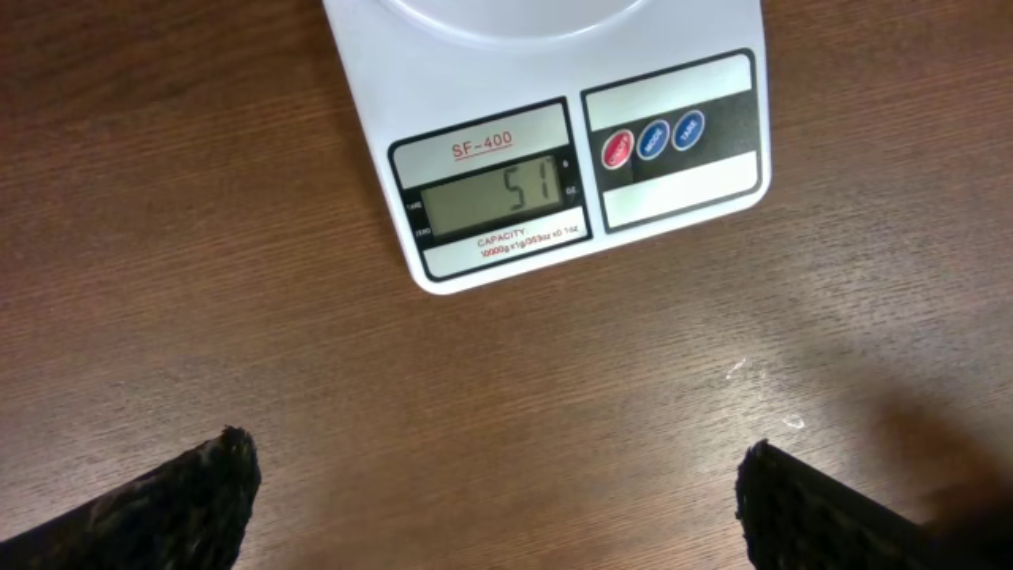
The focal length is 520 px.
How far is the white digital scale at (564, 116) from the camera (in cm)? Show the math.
Physical span ≈ 15.6 cm
Opposite edges: (369, 147), (770, 147)
Span in pixels = 770 − 369 = 401 px
Depth = focal length × physical span ÷ span in pixels = 520 × 15.6 ÷ 401 = 20.2 cm
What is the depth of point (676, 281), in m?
0.231
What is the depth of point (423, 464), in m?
0.238
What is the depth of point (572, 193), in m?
0.200
